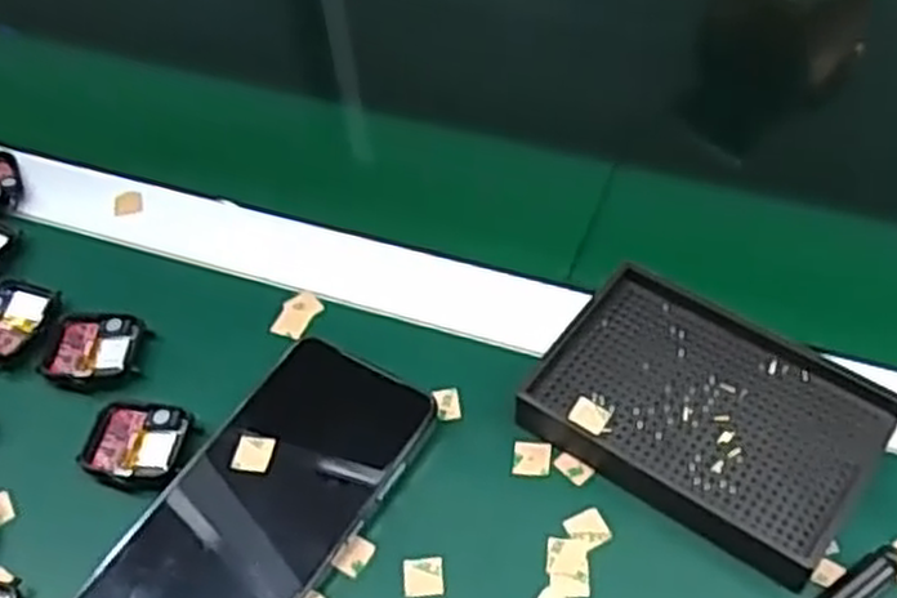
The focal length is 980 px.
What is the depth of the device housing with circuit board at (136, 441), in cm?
42.8
